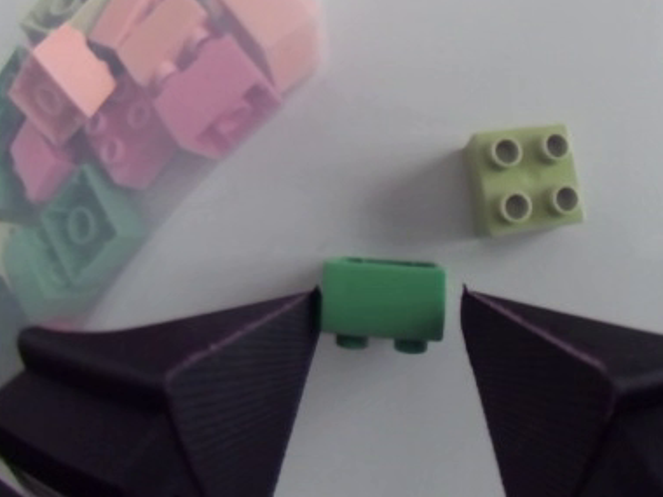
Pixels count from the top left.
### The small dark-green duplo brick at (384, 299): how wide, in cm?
2.1 cm

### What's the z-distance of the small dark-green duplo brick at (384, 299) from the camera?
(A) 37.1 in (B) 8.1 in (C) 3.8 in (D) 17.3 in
(C)

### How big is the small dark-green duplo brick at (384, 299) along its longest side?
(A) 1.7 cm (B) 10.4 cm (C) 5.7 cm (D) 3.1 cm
(D)

